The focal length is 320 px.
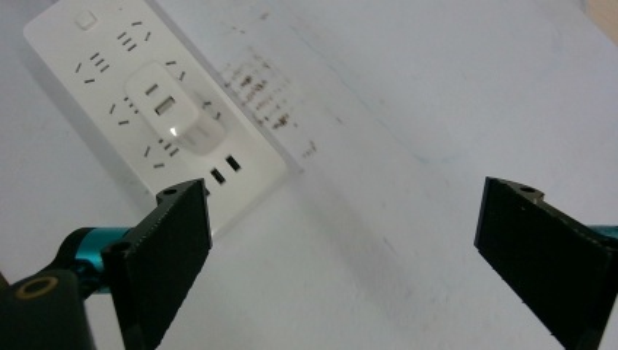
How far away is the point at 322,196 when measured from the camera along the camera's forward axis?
25.1cm

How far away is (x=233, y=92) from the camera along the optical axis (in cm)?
26.1

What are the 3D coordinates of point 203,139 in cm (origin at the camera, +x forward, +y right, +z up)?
(22.6, -7.5, 2.5)

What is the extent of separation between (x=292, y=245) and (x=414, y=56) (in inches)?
7.41

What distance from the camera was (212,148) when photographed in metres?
0.226

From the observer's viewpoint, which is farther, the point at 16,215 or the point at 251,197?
the point at 16,215

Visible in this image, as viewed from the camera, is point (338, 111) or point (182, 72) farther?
point (338, 111)

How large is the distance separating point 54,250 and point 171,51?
17.7 cm

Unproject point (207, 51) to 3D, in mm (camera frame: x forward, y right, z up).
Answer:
(266, -85, 103)

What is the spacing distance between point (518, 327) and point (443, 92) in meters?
0.192

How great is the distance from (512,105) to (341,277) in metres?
0.201

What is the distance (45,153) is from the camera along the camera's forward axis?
9.94 inches

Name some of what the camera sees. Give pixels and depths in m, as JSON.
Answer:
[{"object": "strip", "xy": [110, 95], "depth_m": 0.230}]

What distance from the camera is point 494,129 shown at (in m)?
0.261

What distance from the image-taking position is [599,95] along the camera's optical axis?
266 millimetres

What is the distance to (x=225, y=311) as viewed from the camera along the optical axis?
238mm

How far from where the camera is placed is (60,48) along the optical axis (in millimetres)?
235
